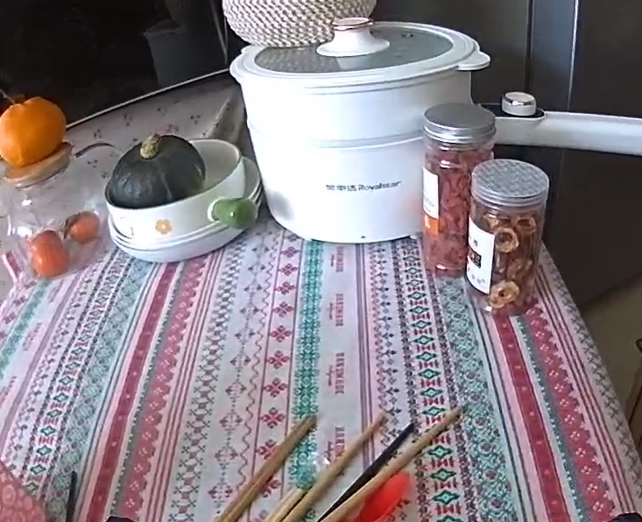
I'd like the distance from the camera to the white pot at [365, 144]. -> ~448mm
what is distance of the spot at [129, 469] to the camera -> ~350mm
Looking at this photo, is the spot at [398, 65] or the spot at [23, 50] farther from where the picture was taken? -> the spot at [23, 50]
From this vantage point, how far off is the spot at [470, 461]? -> ~320mm
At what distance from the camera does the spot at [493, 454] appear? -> ~321mm
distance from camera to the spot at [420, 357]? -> ~402mm
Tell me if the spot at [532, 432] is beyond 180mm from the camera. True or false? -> true
